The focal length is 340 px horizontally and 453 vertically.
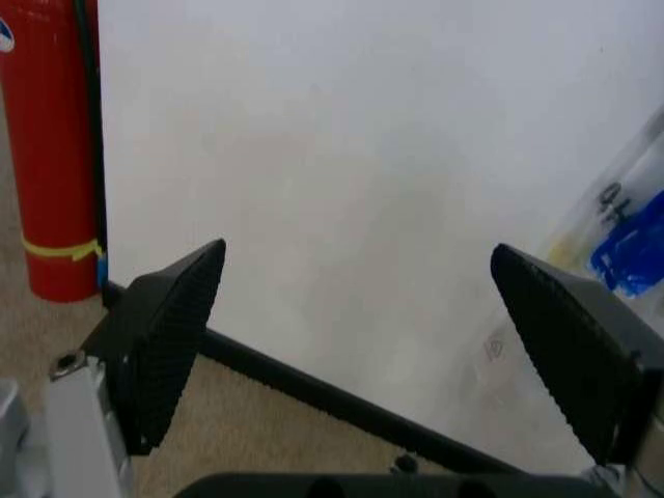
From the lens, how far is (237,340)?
0.642 meters

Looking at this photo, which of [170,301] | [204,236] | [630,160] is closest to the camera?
[170,301]

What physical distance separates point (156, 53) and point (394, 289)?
45.6 centimetres

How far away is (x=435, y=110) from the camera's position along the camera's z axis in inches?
17.77

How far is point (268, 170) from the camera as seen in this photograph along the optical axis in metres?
0.521

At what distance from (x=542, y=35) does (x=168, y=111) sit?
1.721ft

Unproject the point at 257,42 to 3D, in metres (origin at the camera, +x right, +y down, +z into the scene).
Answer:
(-0.102, -0.220, 0.465)

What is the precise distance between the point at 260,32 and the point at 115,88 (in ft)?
0.840

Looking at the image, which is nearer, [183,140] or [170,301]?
[170,301]

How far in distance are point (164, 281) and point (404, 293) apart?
0.482 metres

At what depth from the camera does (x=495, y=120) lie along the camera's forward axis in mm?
441

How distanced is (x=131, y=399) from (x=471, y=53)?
1.526 ft

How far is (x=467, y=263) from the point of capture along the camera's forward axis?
1.668 feet

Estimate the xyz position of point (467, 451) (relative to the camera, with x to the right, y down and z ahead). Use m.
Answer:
(0.253, 0.277, 0.620)

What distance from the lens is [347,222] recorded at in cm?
52.5

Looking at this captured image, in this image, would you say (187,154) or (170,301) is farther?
(187,154)

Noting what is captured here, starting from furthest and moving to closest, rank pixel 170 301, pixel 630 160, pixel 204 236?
1. pixel 204 236
2. pixel 630 160
3. pixel 170 301

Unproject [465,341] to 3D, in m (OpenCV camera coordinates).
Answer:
(0.221, 0.110, 0.551)

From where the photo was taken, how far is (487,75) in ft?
1.399

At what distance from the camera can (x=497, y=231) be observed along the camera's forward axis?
48.6cm

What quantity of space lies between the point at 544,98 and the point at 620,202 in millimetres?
140

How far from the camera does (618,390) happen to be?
74 millimetres
